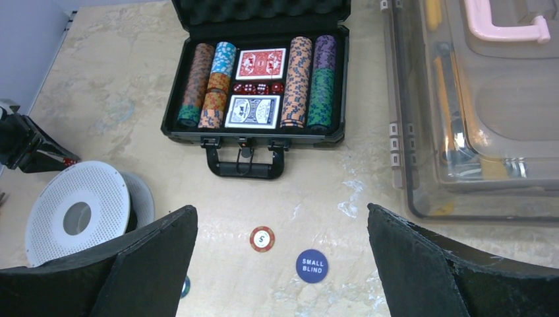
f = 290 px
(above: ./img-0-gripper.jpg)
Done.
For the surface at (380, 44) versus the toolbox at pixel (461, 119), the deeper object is the surface at (380, 44).
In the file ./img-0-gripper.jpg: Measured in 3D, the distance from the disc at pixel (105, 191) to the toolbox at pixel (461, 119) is 51.0 centimetres.
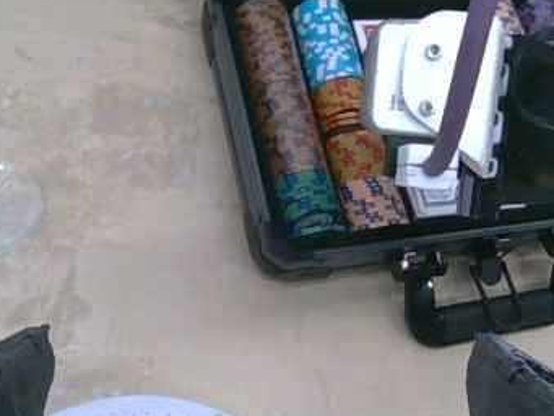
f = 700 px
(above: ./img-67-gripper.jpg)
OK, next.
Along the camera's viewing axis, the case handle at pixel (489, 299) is 46.5 centimetres out.
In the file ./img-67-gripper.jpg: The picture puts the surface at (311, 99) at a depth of 49.1 centimetres.
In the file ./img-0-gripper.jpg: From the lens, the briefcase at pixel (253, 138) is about 46.8 centimetres away.
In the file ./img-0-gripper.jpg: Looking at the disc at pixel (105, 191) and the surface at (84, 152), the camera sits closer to the disc at pixel (105, 191).
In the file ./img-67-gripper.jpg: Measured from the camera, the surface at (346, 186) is 45.6 centimetres away.
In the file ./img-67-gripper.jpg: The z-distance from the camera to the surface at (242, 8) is 48.9 centimetres.
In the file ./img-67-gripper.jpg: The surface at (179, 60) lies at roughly 50.9 centimetres from the camera.
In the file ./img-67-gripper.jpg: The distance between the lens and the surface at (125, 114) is 48.1 centimetres.
